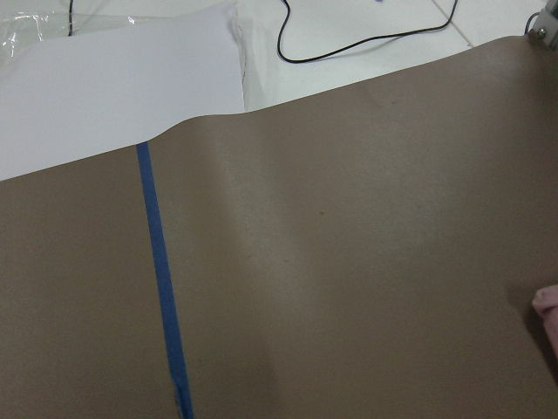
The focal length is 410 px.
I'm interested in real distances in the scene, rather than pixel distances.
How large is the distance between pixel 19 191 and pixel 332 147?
0.256 meters

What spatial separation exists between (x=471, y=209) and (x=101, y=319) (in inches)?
10.51

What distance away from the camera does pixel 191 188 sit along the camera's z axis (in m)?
0.317

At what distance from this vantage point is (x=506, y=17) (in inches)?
21.68

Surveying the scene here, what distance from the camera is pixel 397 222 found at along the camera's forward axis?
29.0 centimetres

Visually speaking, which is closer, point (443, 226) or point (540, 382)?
point (540, 382)

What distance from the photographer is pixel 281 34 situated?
565 millimetres

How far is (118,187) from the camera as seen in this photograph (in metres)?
0.323

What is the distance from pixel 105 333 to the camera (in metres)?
0.265

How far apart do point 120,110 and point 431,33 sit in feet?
1.373

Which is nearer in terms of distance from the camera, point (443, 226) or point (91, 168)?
point (443, 226)

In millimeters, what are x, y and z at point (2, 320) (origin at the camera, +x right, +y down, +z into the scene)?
(-189, 74, 275)

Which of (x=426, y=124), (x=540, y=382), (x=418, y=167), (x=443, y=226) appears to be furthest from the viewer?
(x=426, y=124)

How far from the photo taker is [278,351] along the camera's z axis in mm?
252

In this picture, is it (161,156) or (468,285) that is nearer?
(468,285)

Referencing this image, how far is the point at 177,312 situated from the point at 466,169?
0.771 ft

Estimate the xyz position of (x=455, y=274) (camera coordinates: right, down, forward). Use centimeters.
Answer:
(11.6, 4.1, 26.8)

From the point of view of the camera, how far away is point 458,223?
286 mm

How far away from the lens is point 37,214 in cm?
31.6

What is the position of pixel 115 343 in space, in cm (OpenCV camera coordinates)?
(-10.6, 8.5, 26.2)

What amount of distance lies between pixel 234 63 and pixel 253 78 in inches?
1.15

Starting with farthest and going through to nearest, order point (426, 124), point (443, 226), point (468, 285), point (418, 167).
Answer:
point (426, 124) > point (418, 167) > point (443, 226) > point (468, 285)

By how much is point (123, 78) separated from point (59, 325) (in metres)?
0.359
